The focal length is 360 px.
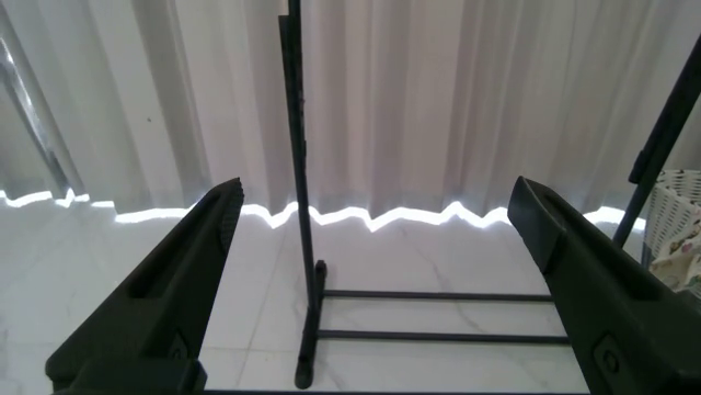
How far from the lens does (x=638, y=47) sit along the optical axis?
1.082 meters

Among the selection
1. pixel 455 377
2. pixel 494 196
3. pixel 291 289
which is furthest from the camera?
pixel 494 196

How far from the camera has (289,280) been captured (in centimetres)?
108.5

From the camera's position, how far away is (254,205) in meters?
1.397

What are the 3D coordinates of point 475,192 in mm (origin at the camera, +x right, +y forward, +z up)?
(491, 1375, 19)

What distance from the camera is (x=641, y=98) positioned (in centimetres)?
118.1

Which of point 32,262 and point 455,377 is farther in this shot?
point 32,262

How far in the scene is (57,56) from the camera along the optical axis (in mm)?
1164

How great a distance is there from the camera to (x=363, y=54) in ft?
3.761

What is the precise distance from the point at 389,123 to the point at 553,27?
0.567 metres

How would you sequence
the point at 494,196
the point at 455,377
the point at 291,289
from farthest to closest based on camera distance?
the point at 494,196, the point at 291,289, the point at 455,377

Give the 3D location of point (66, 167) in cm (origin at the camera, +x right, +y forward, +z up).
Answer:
(-112.8, 141.2, 12.0)

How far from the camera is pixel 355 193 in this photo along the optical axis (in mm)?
1395

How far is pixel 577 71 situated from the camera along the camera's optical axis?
3.721 ft

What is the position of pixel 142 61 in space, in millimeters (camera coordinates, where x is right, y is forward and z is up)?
(-668, 1151, 440)

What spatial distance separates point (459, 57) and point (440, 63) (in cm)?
6.9

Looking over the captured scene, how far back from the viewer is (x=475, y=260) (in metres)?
1.162

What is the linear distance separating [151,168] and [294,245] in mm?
649

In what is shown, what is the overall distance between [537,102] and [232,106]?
1.045 meters

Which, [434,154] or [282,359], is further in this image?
[434,154]

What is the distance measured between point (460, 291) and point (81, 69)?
1.420 m

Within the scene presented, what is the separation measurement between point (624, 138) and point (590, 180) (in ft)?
0.581

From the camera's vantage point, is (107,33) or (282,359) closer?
(282,359)
